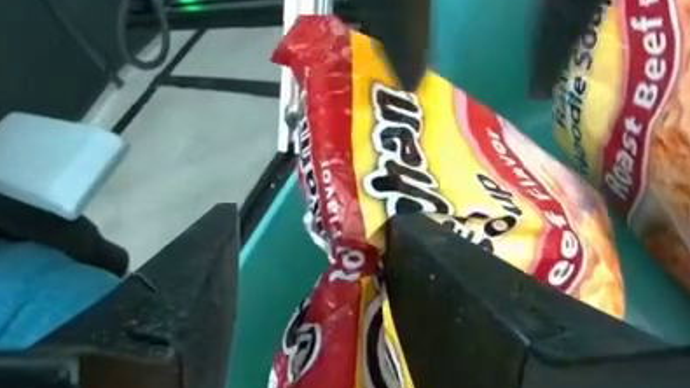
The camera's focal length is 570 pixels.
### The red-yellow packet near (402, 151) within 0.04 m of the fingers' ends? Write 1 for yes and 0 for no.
1

